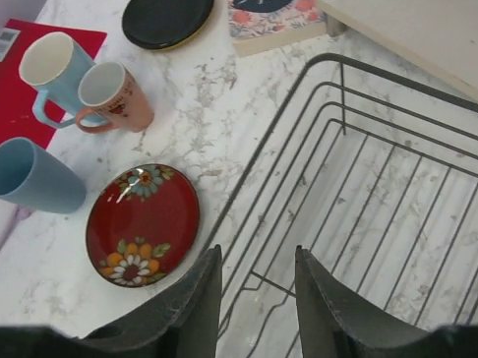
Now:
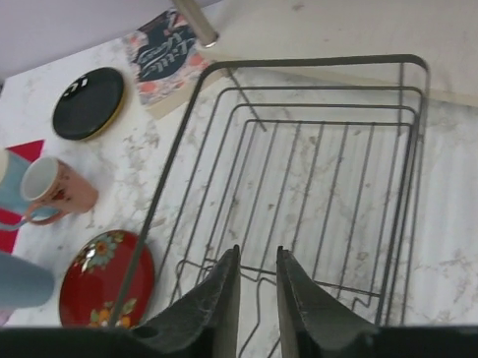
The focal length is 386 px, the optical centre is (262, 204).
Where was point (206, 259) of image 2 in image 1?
[256, 232]
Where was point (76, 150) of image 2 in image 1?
[140, 59]
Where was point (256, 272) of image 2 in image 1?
hidden
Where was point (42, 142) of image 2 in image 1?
[105, 35]
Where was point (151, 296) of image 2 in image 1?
[189, 248]
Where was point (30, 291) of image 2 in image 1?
[62, 199]
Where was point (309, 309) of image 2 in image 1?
on the gripper
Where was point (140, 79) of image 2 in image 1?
[234, 4]
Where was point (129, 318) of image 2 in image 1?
[158, 262]
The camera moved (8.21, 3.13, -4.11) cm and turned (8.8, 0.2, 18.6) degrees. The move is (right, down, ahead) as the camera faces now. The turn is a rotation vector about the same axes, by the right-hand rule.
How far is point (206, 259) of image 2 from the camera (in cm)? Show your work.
Match in image 1: (256, 232)
Lens distortion: small
With the camera's turn undone = (256, 232) rotated by (-8.8, -0.2, -18.6) degrees = (274, 292)
Disparity in x = 274 - 206 = 68 px
Pixels from centre = 274 - 262 = 12 px
Depth = (focal length * move right - pixels from centre * move ahead) / disparity = (386 * 8.21 - 12 * (-4.11)) / 68 = (3169.06 - (-49.32)) / 68 = 3218.38 / 68 = 47.3 cm
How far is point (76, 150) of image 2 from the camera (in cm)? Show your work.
Match in image 1: (140, 59)
Lens distortion: small
With the camera's turn undone = (140, 59) rotated by (-8.8, -0.2, -18.6) degrees = (114, 167)
Disparity in x = 114 - 76 = 38 px
Pixels from centre = 114 - 262 = -148 px
Depth = (focal length * move right - pixels from centre * move ahead) / disparity = (386 * 8.21 - (-148) * (-4.11)) / 38 = (3169.06 - 608.28) / 38 = 2560.78 / 38 = 67.4 cm
